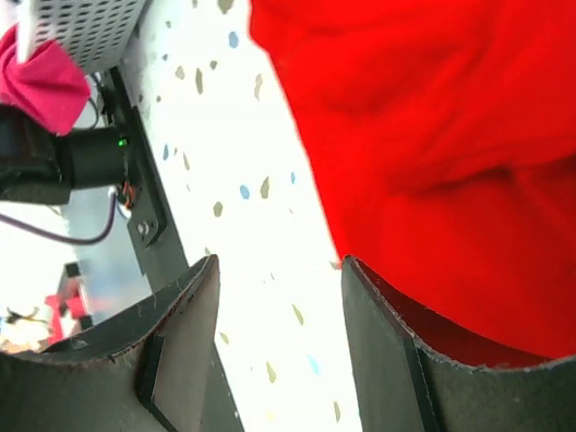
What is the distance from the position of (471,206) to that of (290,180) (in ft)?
0.382

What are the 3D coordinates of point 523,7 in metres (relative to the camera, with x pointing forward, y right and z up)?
(0.130, 0.072, 0.064)

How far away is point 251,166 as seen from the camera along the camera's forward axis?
0.284m

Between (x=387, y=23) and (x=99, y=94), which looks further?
(x=99, y=94)

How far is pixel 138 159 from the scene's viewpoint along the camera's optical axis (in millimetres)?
427

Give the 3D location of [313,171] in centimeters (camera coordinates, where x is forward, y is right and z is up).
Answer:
(21.5, 1.3, 2.2)

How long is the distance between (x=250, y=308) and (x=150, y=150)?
204mm

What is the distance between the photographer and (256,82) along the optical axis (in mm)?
262

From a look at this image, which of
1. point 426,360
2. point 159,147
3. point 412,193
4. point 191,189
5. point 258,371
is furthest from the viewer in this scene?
point 159,147

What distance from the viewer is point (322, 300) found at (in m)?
0.249

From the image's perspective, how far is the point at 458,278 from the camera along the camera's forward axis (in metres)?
0.171

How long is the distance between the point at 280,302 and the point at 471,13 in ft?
0.662

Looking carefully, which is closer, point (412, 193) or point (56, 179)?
point (412, 193)

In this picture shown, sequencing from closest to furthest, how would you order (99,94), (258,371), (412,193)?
(412,193), (258,371), (99,94)

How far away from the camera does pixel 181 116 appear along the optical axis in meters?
0.359

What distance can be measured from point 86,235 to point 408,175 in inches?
26.21

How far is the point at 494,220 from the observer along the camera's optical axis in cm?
15.3

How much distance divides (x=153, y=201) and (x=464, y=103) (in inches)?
13.19

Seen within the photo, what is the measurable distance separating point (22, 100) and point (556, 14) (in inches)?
15.06

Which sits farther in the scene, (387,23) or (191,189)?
(191,189)

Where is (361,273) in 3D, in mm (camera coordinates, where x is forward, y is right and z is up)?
(122, 21, -16)

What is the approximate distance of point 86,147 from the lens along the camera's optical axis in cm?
41.1

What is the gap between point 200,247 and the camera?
37.4 cm
